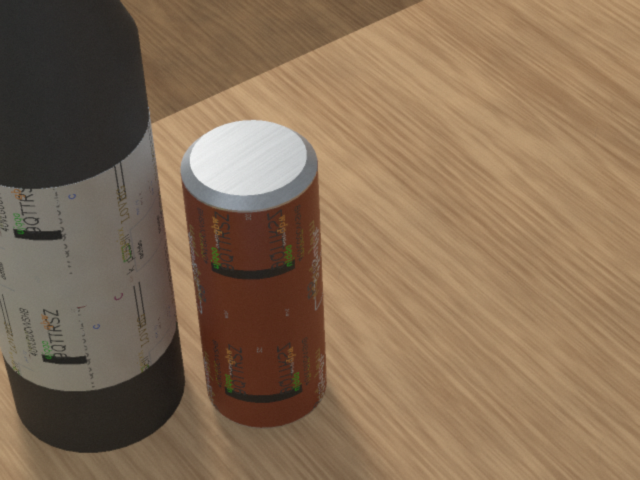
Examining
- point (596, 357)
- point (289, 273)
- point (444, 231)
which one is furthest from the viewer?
point (444, 231)

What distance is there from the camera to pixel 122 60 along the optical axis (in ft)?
1.780

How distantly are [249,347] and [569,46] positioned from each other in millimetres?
328

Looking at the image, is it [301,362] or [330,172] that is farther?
[330,172]

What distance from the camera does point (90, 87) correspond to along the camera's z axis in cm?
53.3

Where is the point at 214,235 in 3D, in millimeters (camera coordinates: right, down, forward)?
(-40, -2, 584)

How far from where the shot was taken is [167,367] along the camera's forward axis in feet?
2.131

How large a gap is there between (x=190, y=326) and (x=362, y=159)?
0.469 ft

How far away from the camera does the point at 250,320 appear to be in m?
0.611

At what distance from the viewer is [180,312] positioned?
2.345 ft

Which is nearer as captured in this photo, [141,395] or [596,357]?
[141,395]

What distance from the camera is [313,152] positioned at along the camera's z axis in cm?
59.2

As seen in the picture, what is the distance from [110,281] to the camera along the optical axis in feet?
1.943

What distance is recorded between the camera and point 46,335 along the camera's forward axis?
0.606 m

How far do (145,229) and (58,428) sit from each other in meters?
0.108

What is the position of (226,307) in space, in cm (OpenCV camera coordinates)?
(-3.7, 2.7, 60.9)

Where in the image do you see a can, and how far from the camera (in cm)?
(257, 271), 59.2 cm

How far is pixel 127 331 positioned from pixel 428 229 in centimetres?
19.4
